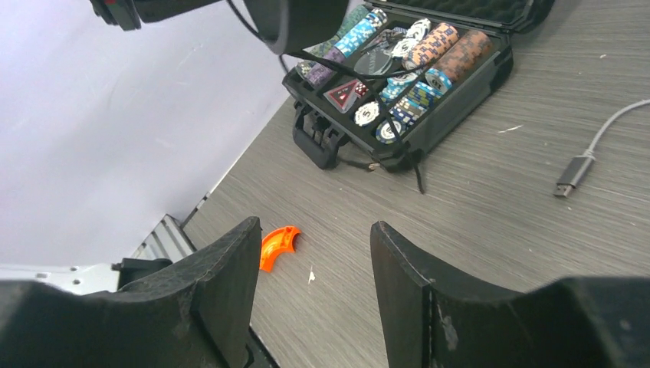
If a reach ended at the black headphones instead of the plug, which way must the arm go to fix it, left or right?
right
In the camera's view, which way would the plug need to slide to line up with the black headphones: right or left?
left
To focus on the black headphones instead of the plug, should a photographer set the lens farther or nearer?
nearer
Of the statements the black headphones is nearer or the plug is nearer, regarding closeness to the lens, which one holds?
the black headphones is nearer
